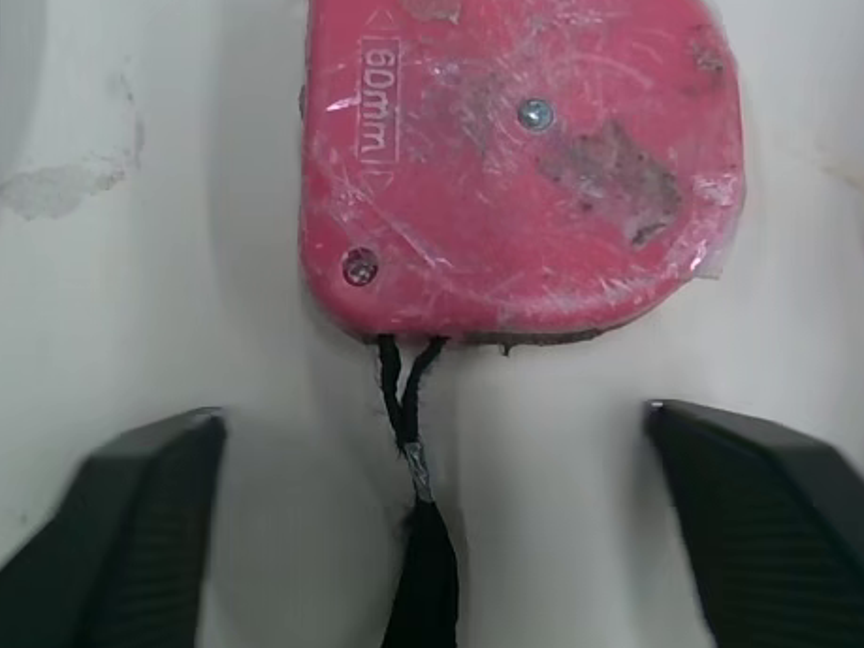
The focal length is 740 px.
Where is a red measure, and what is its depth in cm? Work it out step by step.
Pixel: (512, 130)
Endpoints: (301, 122), (743, 141)
Span in pixels = √((743 − 301)² + (141 − 122)²) = 442 px
Real span ≈ 5.9 cm
Depth = focal length × real span / span in pixels = 740 × 5.9 / 442 = 9.9 cm
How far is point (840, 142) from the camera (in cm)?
11.3
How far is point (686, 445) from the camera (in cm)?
9.2
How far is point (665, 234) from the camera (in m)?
0.10
